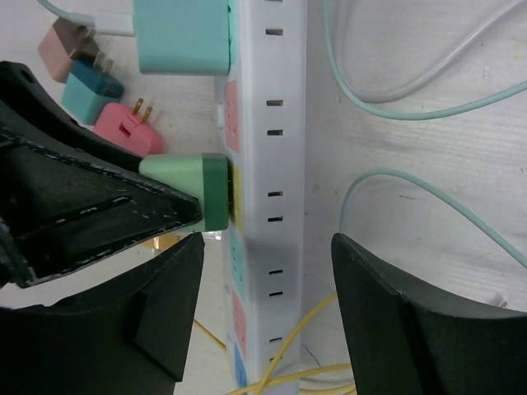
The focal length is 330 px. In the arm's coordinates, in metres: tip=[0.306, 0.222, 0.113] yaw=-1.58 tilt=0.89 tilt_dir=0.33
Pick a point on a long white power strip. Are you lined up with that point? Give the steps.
Long white power strip: pixel (260, 99)
Spot straight below the gripper: (272, 239)
Gap right in the picture ≈ 0.001 m
Gap up in the picture ≈ 0.063 m
Picture right, in the arm's axes = (cos(yaw), sin(yaw)) = (cos(-1.58), sin(-1.58)) = (-0.009, -1.000)
Picture up, in the arm's axes = (-sin(yaw), cos(yaw)) = (1.000, -0.009)
Move = gap right × picture right + gap up × picture up = 0.001 × (-0.009, -1.000) + 0.063 × (1.000, -0.009) = (0.063, -0.002) m
Target = tip + move = (0.306, 0.222) + (0.063, -0.002) = (0.369, 0.220) m
Length of the move = √(0.063² + (-0.002)²) = 0.063 m
Lined up (within 0.02 m)? 0.063 ≥ 0.02, so no
